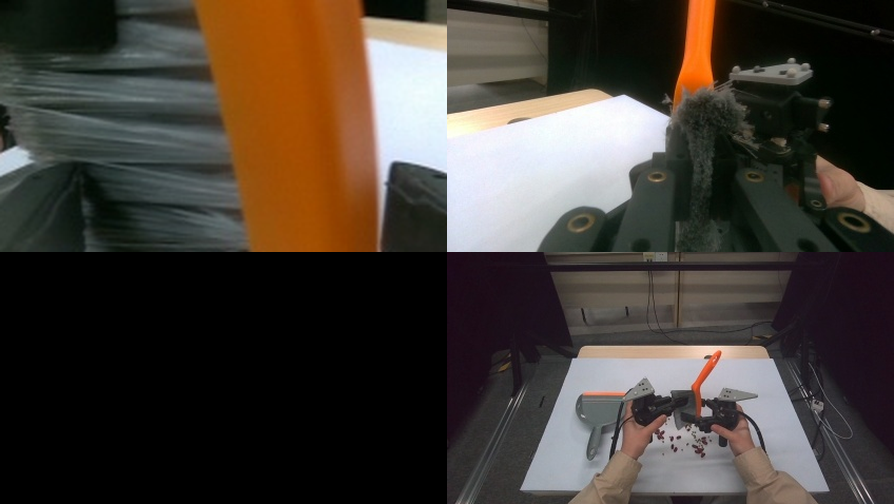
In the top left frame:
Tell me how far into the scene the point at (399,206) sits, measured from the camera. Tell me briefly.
The distance between the lens and the point at (399,206) is 9.0 centimetres.
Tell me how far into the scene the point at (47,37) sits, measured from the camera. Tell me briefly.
The distance between the lens and the point at (47,37) is 7.8 centimetres.
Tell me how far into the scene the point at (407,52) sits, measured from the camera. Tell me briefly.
The distance between the lens and the point at (407,52) is 44.0 centimetres.
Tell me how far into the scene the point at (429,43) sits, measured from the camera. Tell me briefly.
The distance between the lens and the point at (429,43) is 47.8 centimetres.
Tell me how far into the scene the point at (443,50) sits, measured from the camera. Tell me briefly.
The distance between the lens and the point at (443,50) is 45.5 centimetres.
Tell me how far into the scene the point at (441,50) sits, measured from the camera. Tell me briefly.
The distance between the lens and the point at (441,50) is 45.6 centimetres.
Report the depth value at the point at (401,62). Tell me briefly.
In camera coordinates, the point at (401,62) has a depth of 42.2 centimetres.
